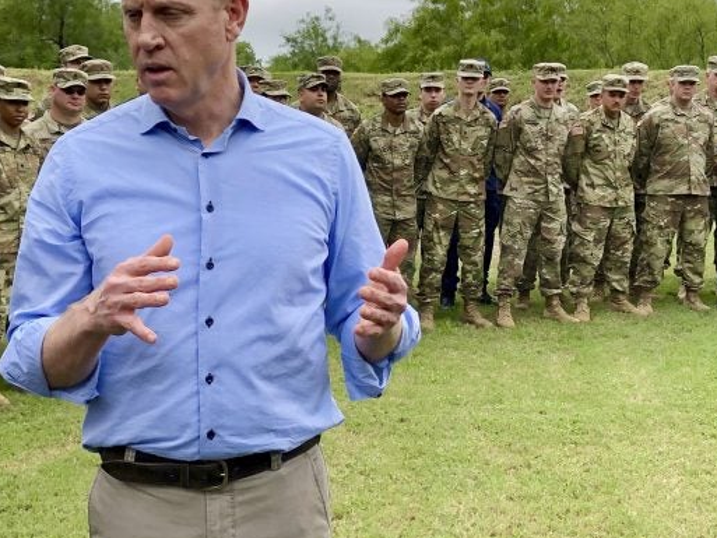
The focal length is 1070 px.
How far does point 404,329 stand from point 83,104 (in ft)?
20.0

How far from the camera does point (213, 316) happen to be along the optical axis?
6.96 ft

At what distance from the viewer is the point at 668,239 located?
10.7 m

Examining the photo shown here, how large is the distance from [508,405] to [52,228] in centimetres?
547

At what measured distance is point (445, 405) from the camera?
7.29 m

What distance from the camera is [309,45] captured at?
56794mm

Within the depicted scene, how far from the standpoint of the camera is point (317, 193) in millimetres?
2240

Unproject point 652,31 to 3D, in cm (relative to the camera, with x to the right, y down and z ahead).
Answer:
(1100, -890, 4004)

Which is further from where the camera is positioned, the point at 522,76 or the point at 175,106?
the point at 522,76

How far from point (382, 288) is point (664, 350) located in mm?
7414

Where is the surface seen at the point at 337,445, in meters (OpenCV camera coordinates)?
(-0.13, 1.07, 6.46)

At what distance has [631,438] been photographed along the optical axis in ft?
21.5

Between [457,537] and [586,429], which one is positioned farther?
[586,429]

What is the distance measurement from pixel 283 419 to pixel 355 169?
0.58m

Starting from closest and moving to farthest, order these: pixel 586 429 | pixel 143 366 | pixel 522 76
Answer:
pixel 143 366 → pixel 586 429 → pixel 522 76

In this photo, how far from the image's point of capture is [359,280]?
232 cm

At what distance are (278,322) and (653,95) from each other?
82.5 ft

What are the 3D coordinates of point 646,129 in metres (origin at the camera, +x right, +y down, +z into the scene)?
(2.88, -1.40, 10.66)

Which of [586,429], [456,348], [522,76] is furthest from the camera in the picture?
[522,76]

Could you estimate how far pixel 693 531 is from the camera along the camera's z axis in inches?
199

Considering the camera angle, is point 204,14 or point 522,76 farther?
point 522,76

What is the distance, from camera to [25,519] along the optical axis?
5.29m

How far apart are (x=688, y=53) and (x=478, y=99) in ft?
104
